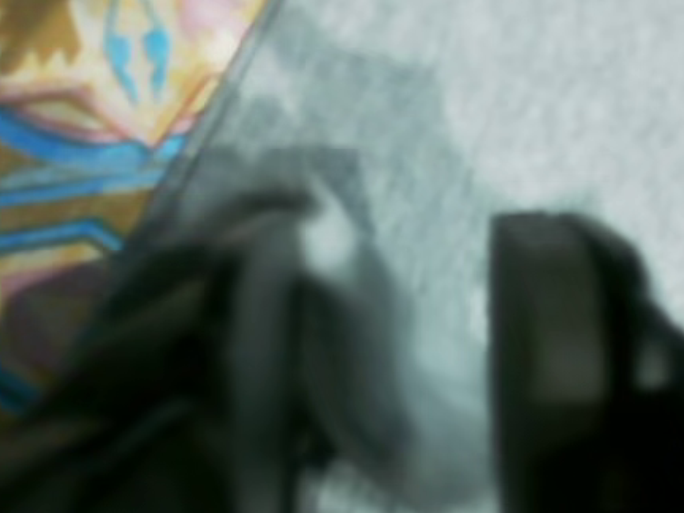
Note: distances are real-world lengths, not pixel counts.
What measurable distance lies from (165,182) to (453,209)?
62 millimetres

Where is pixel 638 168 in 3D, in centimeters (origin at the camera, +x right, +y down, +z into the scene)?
(7.4, -2.2, 21.1)

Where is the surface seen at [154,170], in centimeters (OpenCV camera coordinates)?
(-3.6, -1.6, 17.2)

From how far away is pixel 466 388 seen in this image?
185 millimetres

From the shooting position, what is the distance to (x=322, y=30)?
0.187 metres

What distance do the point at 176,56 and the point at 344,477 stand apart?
0.300ft

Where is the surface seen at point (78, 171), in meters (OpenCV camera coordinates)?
(-0.049, -0.015, 0.168)

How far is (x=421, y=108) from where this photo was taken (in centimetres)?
19.3

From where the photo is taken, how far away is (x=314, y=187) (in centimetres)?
18.1

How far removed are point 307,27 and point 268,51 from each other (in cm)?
1.1

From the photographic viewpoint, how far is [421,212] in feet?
0.622

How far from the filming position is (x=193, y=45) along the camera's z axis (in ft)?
0.584

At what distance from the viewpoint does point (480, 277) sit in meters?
0.191

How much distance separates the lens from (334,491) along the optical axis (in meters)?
0.177

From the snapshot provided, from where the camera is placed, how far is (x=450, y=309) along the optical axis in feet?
0.616
